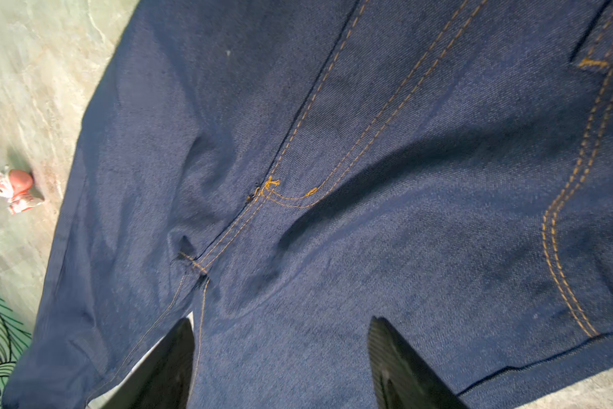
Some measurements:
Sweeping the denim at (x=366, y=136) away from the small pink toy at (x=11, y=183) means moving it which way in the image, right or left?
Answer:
right
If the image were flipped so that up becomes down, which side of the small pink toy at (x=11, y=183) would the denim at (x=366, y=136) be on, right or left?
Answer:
right
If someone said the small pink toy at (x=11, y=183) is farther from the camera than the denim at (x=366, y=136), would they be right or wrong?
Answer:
right
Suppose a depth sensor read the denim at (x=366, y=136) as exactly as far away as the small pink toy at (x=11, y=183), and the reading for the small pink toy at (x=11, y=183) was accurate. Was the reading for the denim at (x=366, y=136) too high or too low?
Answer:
too high
